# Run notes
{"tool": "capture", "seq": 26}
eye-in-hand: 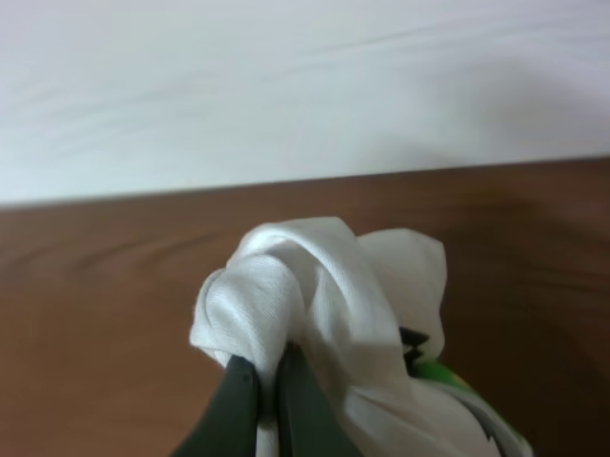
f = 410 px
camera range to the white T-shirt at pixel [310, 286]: 4.2 in.
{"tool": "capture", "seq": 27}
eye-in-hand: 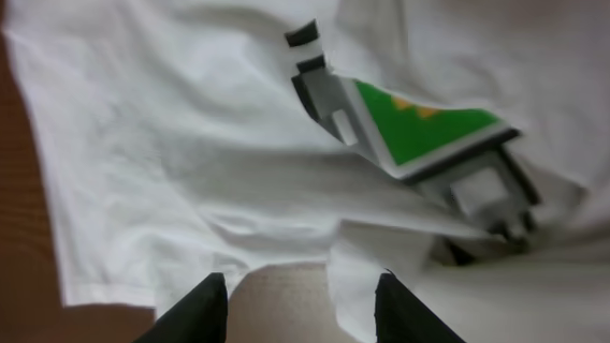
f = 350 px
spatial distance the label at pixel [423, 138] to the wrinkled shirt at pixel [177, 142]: 5.8 in.
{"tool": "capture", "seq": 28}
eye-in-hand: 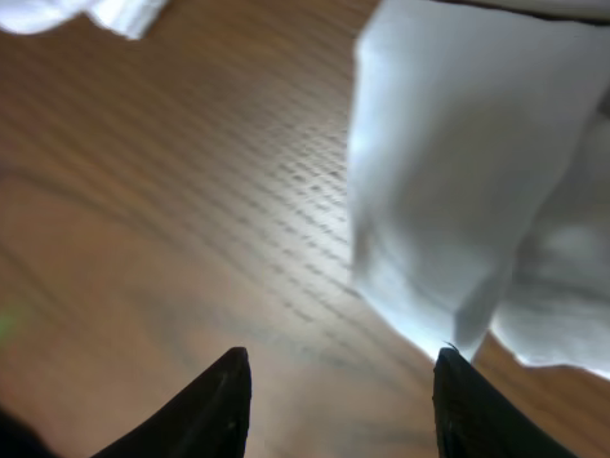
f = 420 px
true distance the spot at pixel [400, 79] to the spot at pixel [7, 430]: 13.0 in.
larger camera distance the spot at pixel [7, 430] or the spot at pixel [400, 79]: The spot at pixel [7, 430].
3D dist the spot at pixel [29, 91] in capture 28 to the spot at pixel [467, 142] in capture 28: 6.4 in.
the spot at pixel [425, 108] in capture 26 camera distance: 13.7 in.
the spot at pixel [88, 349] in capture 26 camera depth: 16.3 in.
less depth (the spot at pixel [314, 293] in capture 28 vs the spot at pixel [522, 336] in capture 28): The spot at pixel [522, 336] in capture 28.
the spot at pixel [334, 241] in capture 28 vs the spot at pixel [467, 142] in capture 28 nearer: The spot at pixel [467, 142] in capture 28.
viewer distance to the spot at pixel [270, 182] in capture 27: 8.0 in.
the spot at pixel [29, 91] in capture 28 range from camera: 6.5 in.
